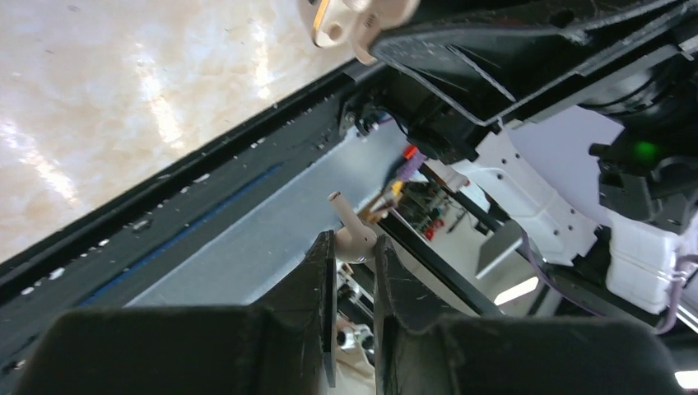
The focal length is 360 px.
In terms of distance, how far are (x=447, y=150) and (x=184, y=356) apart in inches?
16.94

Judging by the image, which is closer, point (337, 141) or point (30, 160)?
point (30, 160)

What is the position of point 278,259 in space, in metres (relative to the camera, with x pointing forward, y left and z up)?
(0.706, 0.151, -0.123)

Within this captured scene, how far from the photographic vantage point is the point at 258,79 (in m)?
0.29

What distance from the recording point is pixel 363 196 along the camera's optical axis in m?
0.92

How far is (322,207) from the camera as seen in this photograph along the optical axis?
0.69 metres

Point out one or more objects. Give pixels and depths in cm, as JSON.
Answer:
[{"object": "cream earbud", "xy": [354, 240], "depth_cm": 13.6}, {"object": "case", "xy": [346, 21], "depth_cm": 16.9}]

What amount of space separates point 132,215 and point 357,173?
0.48 m

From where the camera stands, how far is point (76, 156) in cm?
20.8

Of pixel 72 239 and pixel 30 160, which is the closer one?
pixel 30 160

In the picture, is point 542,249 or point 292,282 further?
point 542,249

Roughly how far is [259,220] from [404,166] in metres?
0.59

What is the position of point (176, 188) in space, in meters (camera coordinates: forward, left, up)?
(0.306, 0.154, 0.008)

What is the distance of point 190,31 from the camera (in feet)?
0.68

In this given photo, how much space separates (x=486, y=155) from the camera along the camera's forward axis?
16.92 inches

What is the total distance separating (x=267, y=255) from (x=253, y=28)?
0.46 metres

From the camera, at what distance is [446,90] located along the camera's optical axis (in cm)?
18.7

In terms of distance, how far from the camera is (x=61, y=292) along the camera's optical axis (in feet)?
0.91
